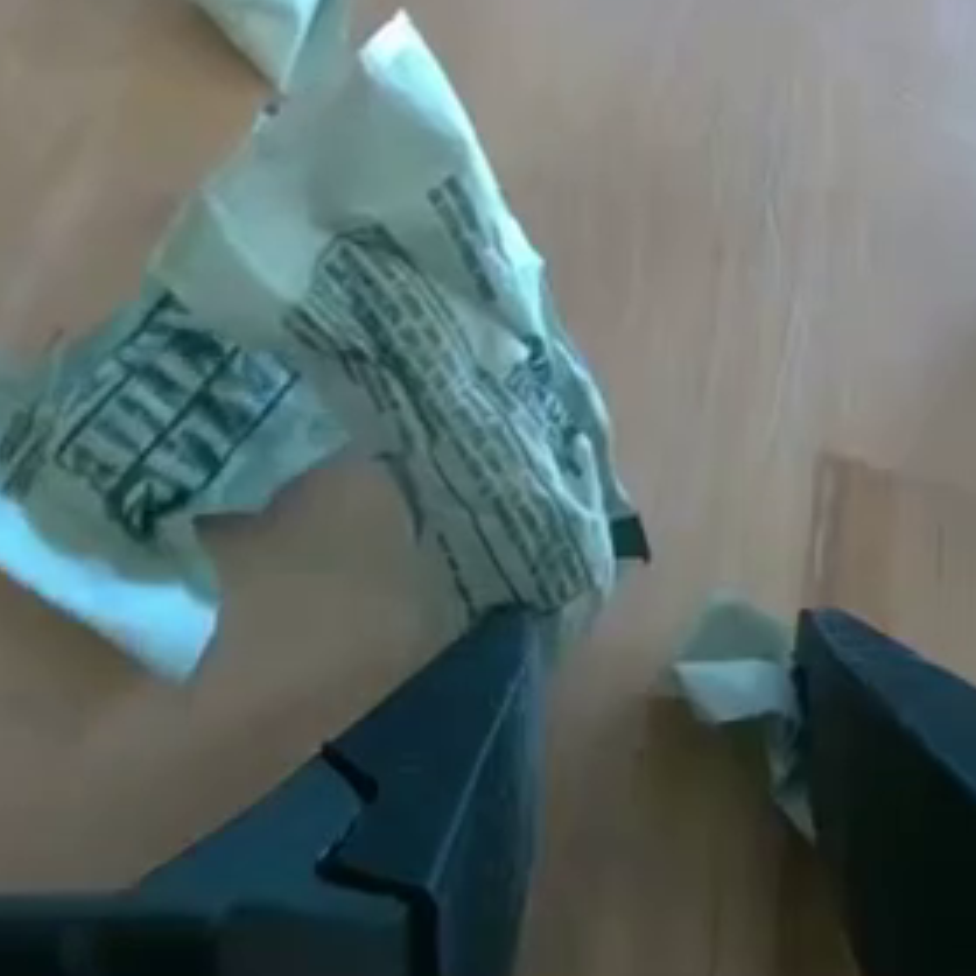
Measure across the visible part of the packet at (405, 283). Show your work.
Actual span ≈ 5.4 cm
Edge pixels: (259, 124), (642, 542)
Span in the image = sqrt((642 - 259)^2 + (542 - 124)^2) = 567 px
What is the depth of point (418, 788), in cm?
7.0
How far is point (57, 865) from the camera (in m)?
0.092
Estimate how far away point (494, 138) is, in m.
0.136
